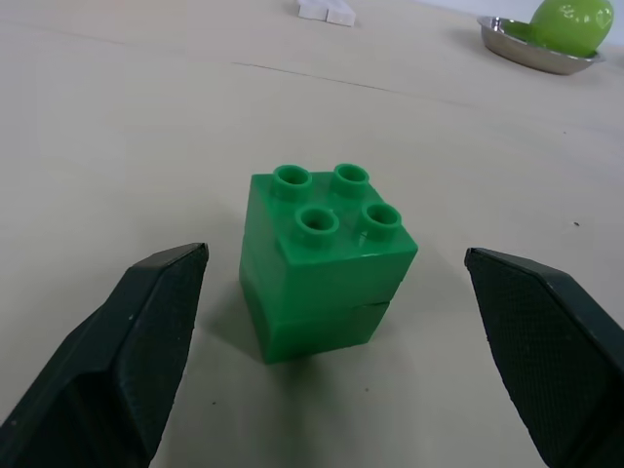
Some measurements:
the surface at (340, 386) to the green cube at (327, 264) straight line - 39 millimeters
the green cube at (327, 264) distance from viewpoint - 82 millimeters
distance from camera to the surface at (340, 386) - 101 millimeters
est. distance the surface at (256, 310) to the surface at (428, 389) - 50 millimeters
